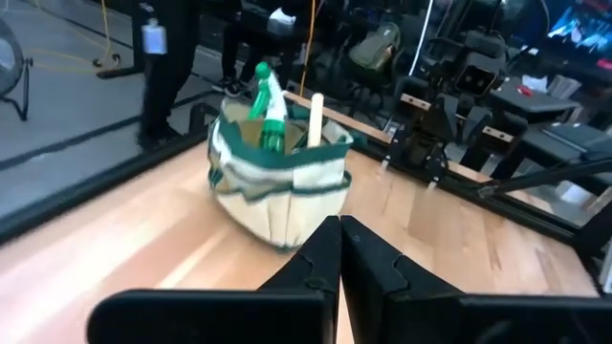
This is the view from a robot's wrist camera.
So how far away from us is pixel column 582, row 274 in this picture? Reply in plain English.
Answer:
From where the picture was taken, pixel column 582, row 274 is about 53.1 cm away.
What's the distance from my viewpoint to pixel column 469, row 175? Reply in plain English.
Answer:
In this image, the depth of pixel column 469, row 175 is roughly 73.3 cm.
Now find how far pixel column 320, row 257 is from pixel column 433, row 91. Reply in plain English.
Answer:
The segment joining pixel column 433, row 91 and pixel column 320, row 257 has a length of 44.9 cm.
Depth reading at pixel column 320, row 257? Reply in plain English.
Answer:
The z-distance from the camera to pixel column 320, row 257 is 7.3 cm.
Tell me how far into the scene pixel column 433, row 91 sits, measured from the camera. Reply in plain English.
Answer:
The z-distance from the camera to pixel column 433, row 91 is 45.7 cm.
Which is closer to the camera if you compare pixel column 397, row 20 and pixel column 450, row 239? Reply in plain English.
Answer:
Between pixel column 397, row 20 and pixel column 450, row 239, the one that comes first in depth is pixel column 450, row 239.
